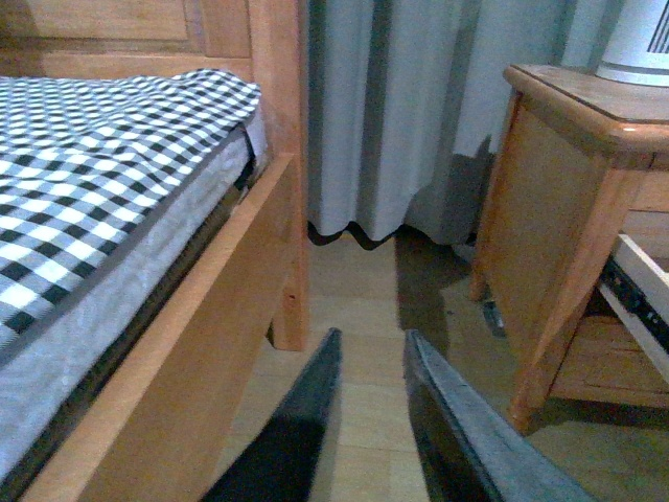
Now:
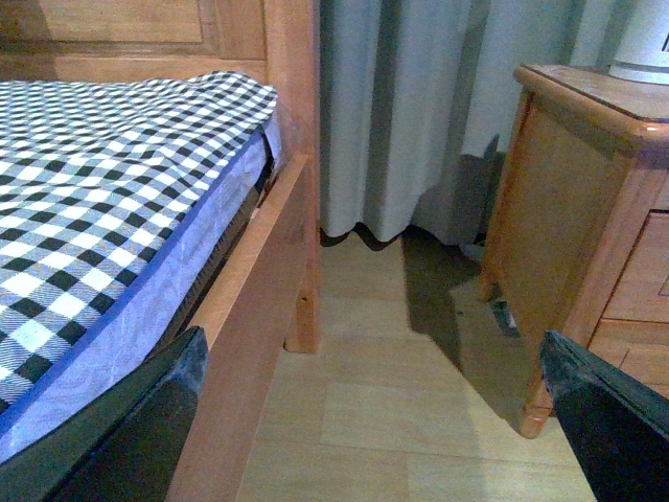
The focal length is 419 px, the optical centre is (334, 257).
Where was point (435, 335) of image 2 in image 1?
[423, 334]
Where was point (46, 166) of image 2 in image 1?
[16, 161]
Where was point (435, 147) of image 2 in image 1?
[427, 147]
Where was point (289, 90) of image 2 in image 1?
[273, 88]
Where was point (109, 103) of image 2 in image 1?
[91, 99]
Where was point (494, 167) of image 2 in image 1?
[486, 168]
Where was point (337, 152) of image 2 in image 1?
[329, 151]
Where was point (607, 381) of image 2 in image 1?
on the gripper
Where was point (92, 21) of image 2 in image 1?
[79, 18]
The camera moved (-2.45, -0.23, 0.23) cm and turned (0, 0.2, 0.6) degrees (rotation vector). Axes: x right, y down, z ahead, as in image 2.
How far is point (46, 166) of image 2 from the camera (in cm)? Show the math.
In image 1: (16, 161)
Lens distortion: small
Without the rotation = (16, 161) rotated by (0, -0.2, -0.6) degrees = (13, 164)
Disparity in x = 13 − 46 = -33 px
Pixels from centre = 13 − 334 = -321 px
Depth = (focal length × move right − pixels from centre × move ahead) / disparity = (419 × (-2.45) − (-321) × 0.23) / (-33) = (-1026.55 − (-73.83)) / (-33) = -952.72 / (-33) = 28.9 cm
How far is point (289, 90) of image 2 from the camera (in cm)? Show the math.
In image 1: (273, 88)
Lens distortion: small
Without the rotation = (273, 88) rotated by (0, -0.2, -0.6) degrees = (270, 89)
Disparity in x = 270 − 289 = -19 px
Pixels from centre = 270 − 334 = -64 px
Depth = (focal length × move right − pixels from centre × move ahead) / disparity = (419 × (-2.45) − (-64) × 0.23) / (-19) = (-1026.55 − (-14.72)) / (-19) = -1011.83 / (-19) = 53.3 cm
